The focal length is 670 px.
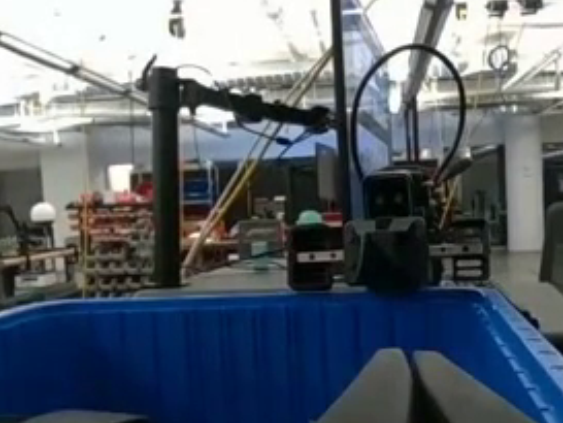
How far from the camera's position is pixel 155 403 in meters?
0.632

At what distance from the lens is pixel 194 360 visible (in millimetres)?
622

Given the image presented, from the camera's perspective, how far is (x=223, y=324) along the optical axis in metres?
0.615

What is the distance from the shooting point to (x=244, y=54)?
16.780 feet

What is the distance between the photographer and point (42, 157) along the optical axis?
5.262 metres

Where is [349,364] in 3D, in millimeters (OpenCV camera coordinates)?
(60, 134, 574)

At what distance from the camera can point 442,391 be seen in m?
0.085

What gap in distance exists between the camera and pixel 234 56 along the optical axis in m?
5.128

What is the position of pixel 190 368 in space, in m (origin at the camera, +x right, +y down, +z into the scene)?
(-0.083, 0.146, 0.624)

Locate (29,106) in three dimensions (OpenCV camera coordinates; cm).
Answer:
(-188.3, -78.4, 532.5)

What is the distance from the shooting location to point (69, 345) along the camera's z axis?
0.648 meters

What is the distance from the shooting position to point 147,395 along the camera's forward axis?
0.635 meters
